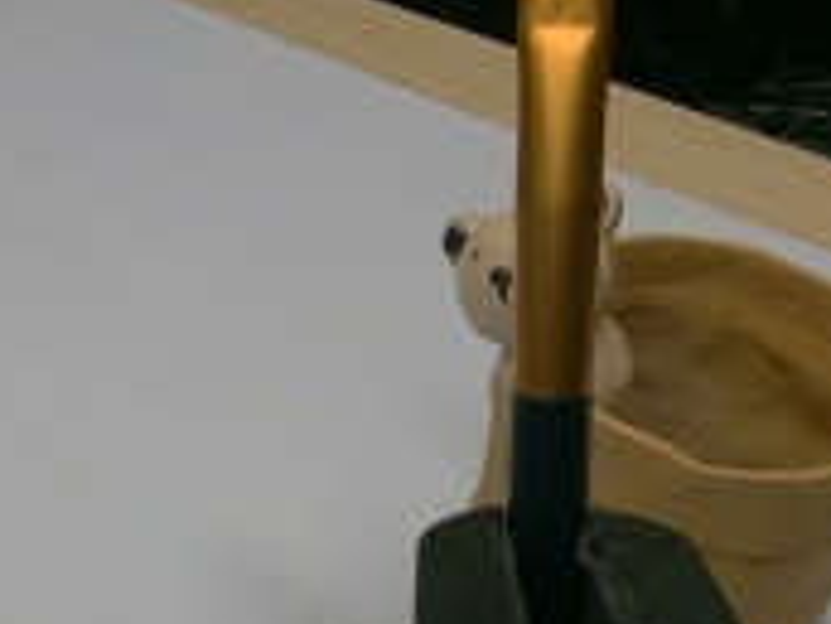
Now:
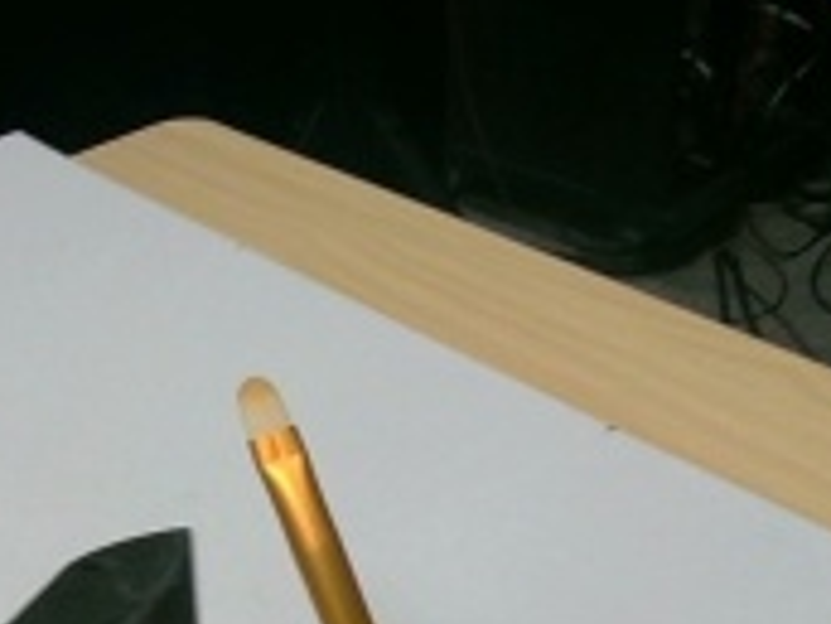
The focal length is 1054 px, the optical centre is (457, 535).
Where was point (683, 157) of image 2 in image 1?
[643, 49]
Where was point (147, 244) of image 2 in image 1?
[200, 39]
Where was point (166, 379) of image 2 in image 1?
[243, 145]
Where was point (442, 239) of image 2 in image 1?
[470, 51]
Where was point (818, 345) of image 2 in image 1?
hidden
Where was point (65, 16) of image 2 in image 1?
out of view
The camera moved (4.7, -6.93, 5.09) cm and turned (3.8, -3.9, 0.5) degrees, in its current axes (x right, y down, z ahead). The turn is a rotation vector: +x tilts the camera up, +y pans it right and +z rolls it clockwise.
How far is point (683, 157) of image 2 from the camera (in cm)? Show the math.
Same point in image 1: (643, 49)
Lens distortion: small
Without the rotation = (643, 49) rotated by (-3.8, 3.9, -0.5) degrees = (708, 123)
Parallax in y = 123 - 157 = -34 px
Pixels from centre = 123 - 535 = -412 px
Depth = (focal length × move down - pixels from centre × move ahead) / parallax = (1054 × (-6.93) - (-412) × 5.09) / (-34) = (-7304.22 - (-2097.08)) / (-34) = -5207.14 / (-34) = 153.2 cm
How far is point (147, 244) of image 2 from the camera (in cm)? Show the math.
Same point in image 1: (200, 39)
Lens distortion: small
Without the rotation = (200, 39) rotated by (-3.8, 3.9, -0.5) degrees = (277, 130)
Parallax in x = 277 - 147 = 130 px
Pixels from centre = 277 - 457 = -180 px
Depth = (focal length × move right - pixels from centre × move ahead) / parallax = (1054 × 4.7 - (-180) × 5.09) / 130 = (4953.8 - (-916.2)) / 130 = 5870 / 130 = 45.2 cm
